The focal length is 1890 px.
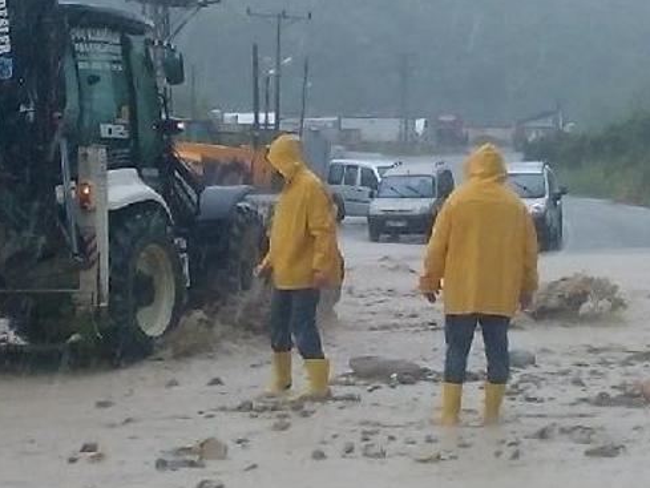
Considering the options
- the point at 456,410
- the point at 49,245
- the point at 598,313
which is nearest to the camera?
the point at 456,410

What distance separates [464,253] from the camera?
1113 cm

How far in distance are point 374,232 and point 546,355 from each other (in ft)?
80.5

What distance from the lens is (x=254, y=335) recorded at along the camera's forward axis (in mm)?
16270

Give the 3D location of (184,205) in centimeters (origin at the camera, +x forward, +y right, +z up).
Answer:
(1625, -121, 33)

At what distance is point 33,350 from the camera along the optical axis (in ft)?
50.4

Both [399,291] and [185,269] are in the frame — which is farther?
[399,291]

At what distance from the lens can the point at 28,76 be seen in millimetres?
13715

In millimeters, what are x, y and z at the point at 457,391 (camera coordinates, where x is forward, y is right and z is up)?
(11216, 791, -878)

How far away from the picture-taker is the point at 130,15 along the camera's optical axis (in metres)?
15.4

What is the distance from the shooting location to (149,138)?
616 inches

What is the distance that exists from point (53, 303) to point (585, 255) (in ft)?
64.5

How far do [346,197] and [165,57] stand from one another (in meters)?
32.4

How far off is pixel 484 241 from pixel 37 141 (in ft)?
13.3

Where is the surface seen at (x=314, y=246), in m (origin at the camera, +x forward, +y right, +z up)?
(12.33, -0.07, -0.02)

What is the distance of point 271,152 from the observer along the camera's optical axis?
1256 centimetres

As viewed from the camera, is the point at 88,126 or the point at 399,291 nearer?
the point at 88,126

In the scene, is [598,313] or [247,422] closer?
[247,422]

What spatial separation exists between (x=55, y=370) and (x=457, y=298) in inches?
179

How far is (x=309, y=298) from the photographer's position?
40.7 ft

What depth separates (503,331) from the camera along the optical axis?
1127 cm

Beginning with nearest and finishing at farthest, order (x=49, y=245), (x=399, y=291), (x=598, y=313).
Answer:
(x=49, y=245) < (x=598, y=313) < (x=399, y=291)

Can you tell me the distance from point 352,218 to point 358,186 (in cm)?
88
